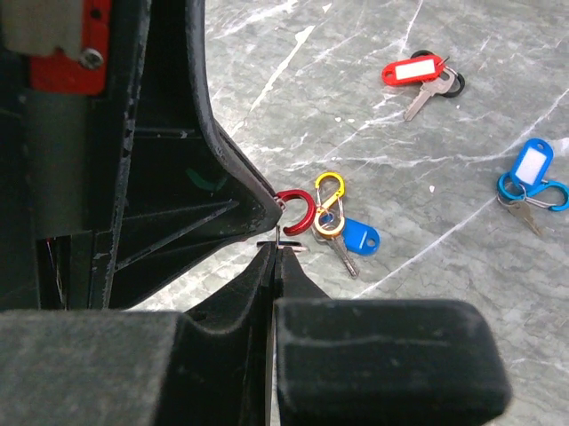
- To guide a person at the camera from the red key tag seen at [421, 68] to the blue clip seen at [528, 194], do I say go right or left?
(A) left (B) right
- (B) right
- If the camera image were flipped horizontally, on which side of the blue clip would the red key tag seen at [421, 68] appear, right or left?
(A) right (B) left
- (A) right
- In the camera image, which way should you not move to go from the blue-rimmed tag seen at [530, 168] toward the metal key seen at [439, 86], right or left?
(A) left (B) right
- (B) right
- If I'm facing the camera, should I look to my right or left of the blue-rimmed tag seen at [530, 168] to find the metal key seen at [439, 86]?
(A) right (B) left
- (A) right
